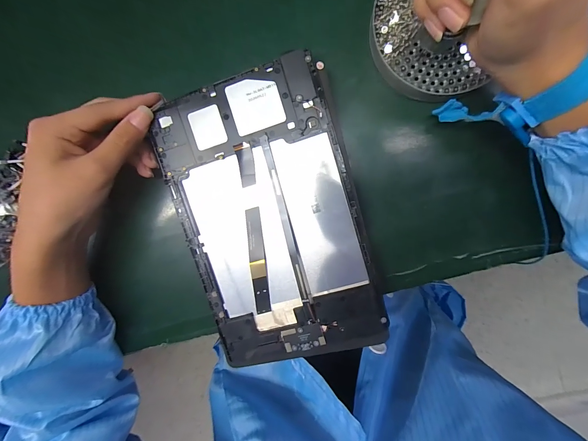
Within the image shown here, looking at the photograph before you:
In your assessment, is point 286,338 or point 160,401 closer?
point 286,338

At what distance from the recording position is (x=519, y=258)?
235 mm

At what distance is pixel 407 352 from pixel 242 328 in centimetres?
18.9

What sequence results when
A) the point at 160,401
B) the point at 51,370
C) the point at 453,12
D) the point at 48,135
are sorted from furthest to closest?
the point at 160,401 > the point at 51,370 > the point at 48,135 > the point at 453,12

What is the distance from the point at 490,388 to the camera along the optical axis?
0.225m

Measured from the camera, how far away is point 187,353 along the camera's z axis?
4.134ft

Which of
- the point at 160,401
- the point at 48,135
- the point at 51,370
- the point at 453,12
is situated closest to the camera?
the point at 453,12

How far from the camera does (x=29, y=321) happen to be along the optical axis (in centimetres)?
21.9

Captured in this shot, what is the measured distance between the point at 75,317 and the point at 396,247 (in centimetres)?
29.4

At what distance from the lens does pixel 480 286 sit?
3.158ft

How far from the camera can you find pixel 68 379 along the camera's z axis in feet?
0.807

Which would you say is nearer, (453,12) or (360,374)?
(453,12)

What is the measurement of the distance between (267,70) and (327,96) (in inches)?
2.06

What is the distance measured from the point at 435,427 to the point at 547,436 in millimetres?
69

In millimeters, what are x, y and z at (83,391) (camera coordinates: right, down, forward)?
(-204, 166, 262)

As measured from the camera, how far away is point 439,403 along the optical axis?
0.730 feet

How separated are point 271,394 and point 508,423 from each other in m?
0.209

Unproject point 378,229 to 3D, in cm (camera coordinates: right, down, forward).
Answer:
(7.5, 0.8, 23.8)

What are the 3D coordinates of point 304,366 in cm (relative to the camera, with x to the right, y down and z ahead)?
(1.1, 15.2, 28.1)

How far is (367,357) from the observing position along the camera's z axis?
0.287 meters

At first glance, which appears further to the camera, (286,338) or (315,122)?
(286,338)

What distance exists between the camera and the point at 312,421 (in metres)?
0.251

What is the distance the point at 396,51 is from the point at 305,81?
7.8 cm
